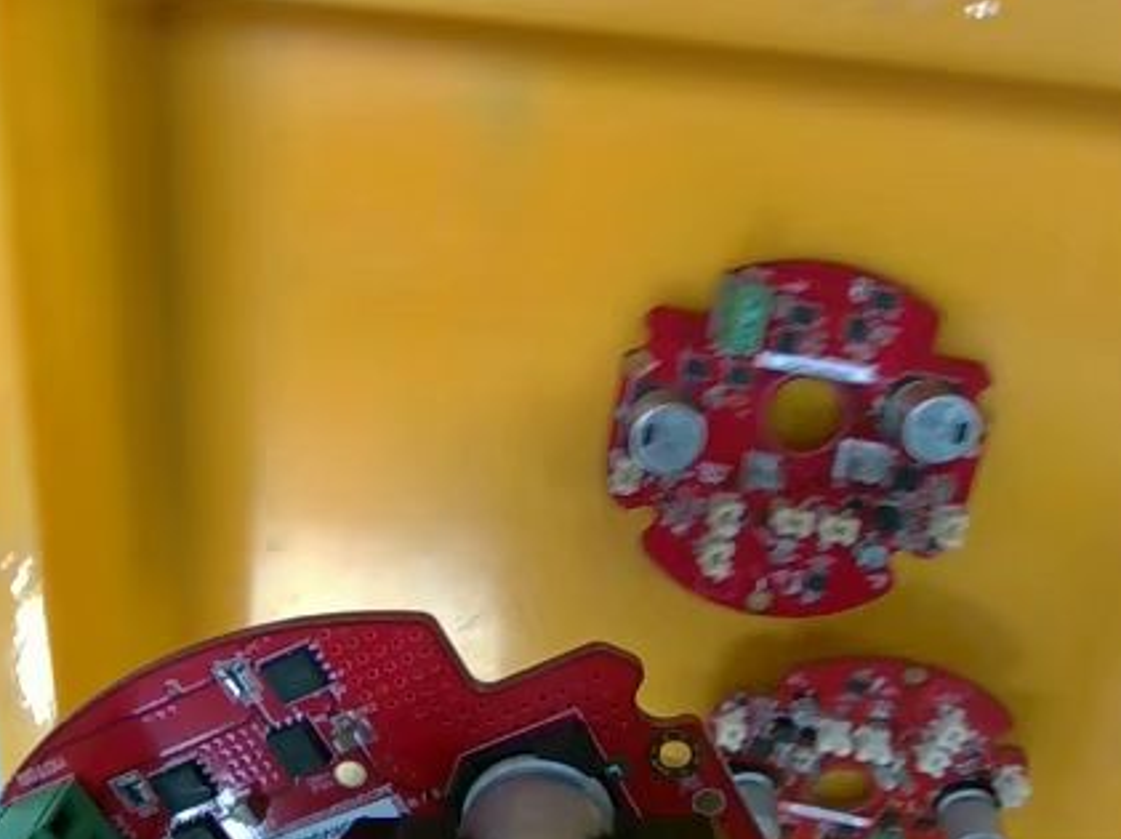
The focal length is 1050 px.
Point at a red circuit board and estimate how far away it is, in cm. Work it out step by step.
Pixel: (749, 520)
Edges: (616, 402), (973, 474)
Size in pixels = sqrt((973 - 616)**2 + (474 - 402)**2) = 364 px
Actual size ~ 9.0 cm
Depth = focal length * actual size / size in pixels = 1050 * 9.0 / 364 = 26.0 cm
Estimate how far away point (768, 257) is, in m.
0.25
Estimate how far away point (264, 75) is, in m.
0.24
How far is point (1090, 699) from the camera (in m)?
0.29
